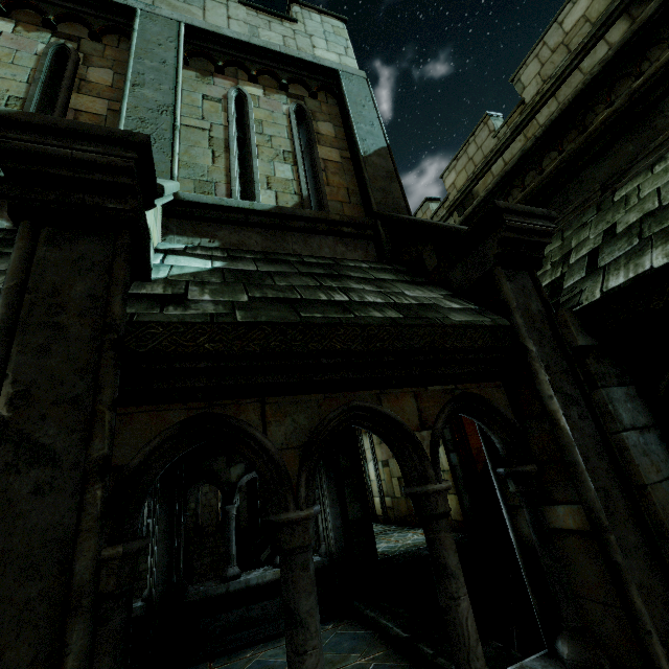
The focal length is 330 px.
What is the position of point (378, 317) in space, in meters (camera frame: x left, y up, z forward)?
(-0.32, 0.12, 2.38)

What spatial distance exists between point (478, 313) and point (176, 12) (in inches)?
259

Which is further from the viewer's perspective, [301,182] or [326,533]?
[326,533]

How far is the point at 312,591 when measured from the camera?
71.5 inches

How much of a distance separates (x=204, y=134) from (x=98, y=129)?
11.2 feet

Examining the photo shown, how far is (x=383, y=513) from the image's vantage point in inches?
502

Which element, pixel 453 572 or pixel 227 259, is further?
pixel 227 259

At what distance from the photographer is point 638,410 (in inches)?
99.3

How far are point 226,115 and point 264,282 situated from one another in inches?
146

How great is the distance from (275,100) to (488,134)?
662 centimetres

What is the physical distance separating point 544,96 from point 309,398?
30.7 ft

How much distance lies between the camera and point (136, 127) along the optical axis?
3.97m

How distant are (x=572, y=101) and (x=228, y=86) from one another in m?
7.06

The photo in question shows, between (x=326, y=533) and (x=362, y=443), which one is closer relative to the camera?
(x=326, y=533)

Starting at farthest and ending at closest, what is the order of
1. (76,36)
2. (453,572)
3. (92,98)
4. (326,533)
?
(326,533)
(76,36)
(92,98)
(453,572)

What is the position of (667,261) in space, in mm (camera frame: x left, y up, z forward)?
(-2216, 484, 2227)

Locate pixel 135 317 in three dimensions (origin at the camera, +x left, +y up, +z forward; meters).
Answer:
(1.07, 0.09, 1.80)

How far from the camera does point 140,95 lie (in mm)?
4207

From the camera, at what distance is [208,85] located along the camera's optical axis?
16.7 feet

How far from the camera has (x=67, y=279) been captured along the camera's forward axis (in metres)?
1.70

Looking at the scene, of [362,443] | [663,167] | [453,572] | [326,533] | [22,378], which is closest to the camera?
[22,378]

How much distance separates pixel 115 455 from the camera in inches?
68.9

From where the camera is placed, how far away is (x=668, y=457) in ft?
7.91
